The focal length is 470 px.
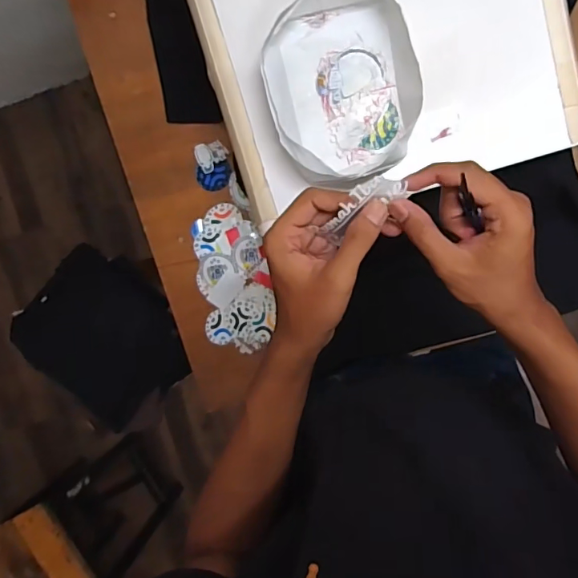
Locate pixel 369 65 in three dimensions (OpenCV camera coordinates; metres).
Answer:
(0.092, -0.250, 0.529)

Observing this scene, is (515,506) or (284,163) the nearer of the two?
(515,506)

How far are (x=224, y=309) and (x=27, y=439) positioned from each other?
57.89 inches

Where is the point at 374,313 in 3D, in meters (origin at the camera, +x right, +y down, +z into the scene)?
(0.144, 0.042, 0.759)

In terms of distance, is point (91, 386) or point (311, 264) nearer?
point (311, 264)

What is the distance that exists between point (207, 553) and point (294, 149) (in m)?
0.401

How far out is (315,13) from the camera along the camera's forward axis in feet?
1.728

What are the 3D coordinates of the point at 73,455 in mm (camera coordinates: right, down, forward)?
(-738, 581, 1643)

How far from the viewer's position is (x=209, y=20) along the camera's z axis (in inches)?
21.79

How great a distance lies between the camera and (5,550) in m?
1.099

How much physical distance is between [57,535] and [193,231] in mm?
850

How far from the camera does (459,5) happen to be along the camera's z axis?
0.510 meters

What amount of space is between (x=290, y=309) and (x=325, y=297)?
31 mm

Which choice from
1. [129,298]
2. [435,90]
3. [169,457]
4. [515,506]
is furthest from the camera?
[169,457]

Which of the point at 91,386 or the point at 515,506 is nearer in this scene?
the point at 515,506

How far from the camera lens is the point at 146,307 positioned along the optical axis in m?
1.050

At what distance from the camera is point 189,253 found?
29.68 inches

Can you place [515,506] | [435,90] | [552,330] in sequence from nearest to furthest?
[515,506] → [552,330] → [435,90]

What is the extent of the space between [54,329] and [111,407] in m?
0.210

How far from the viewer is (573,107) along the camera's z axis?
20.09 inches

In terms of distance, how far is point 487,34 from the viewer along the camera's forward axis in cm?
51.3

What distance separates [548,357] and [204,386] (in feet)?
1.759

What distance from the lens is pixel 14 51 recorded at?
5.198ft
